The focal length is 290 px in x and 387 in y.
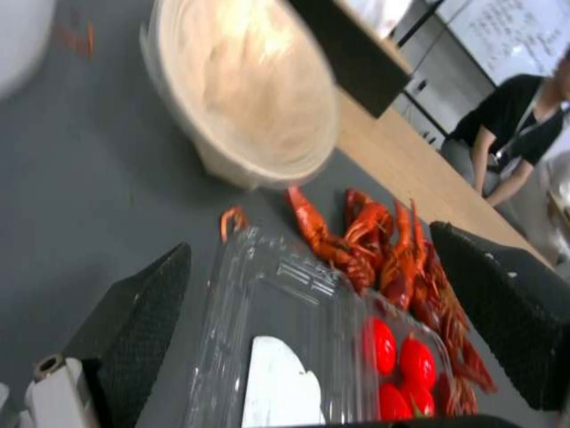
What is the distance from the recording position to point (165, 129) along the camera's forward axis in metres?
0.227

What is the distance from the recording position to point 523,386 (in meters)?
0.076

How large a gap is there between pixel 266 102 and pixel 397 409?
0.216m

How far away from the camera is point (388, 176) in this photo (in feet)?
1.373

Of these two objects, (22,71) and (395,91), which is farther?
(395,91)

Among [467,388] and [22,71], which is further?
[467,388]

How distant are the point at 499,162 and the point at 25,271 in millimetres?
2160

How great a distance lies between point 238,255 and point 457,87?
9.057ft

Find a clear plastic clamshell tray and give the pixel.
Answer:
(285, 332)

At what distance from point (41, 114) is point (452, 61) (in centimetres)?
272.7

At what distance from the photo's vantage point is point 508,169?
1763mm

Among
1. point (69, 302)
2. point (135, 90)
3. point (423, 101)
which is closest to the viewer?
point (69, 302)

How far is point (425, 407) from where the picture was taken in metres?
0.212

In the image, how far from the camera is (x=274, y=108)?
267 mm

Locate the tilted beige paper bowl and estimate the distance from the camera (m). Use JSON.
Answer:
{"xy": [249, 100], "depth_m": 0.268}

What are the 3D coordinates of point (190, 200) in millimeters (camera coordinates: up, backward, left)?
(8, -212, 68)

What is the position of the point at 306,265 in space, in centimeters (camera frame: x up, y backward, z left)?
(-3.0, -23.3, -1.9)

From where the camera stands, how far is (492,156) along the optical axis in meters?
1.710

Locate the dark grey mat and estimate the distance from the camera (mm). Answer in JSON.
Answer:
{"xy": [88, 189], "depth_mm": 175}

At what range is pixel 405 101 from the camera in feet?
8.250
